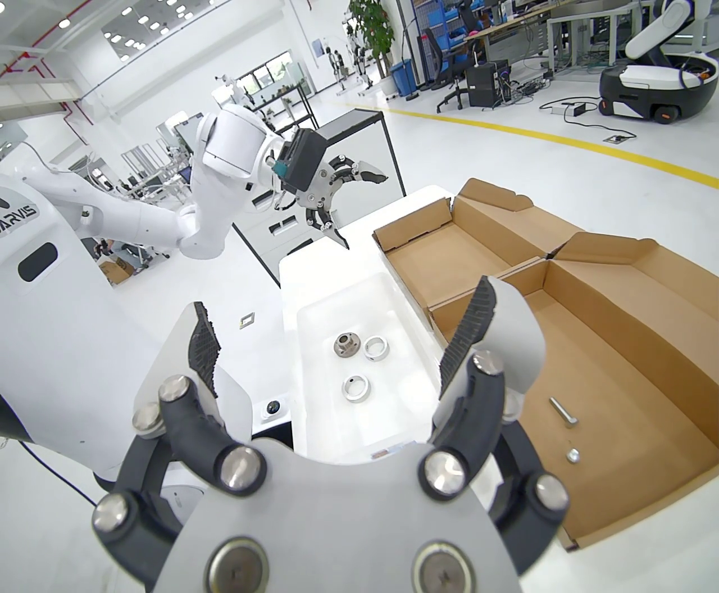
Input: Depth of the spot at pixel (171, 263) from the viewer, in cm?
Output: 363 cm
Input: Depth of the spot at pixel (459, 16) from the viewer, in cm?
Output: 369 cm
Input: Depth of the spot at pixel (301, 419) from the viewer, in cm?
Output: 47 cm
Input: Depth of the spot at pixel (264, 210) from the viewer, in cm?
Output: 111 cm
Input: Depth of the spot at pixel (99, 22) from the viewer, in cm?
Output: 430 cm
